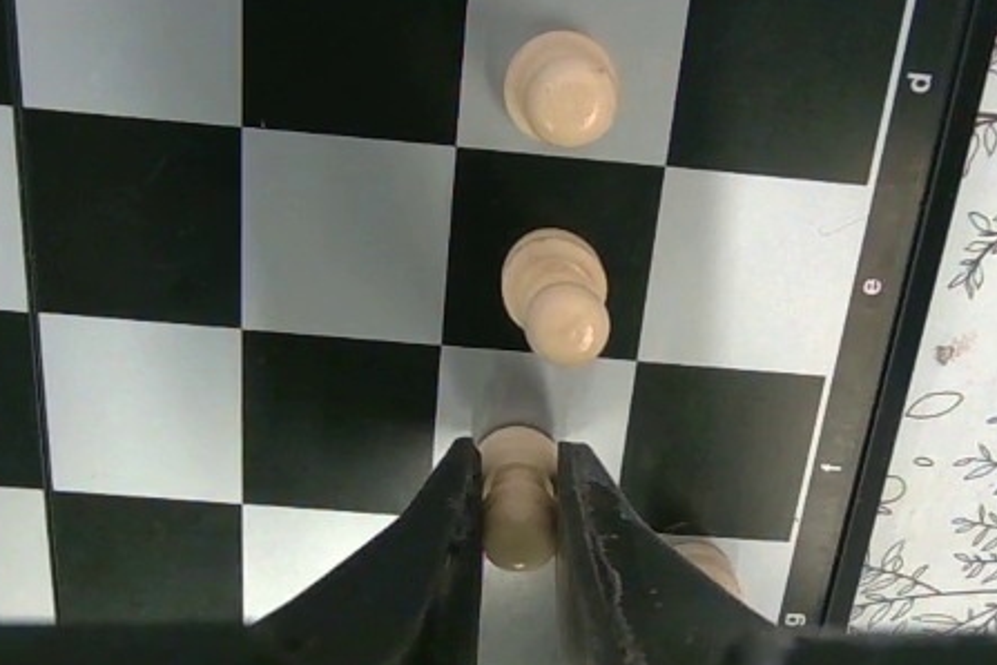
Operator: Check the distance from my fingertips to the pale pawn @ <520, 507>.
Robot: 1.3 cm
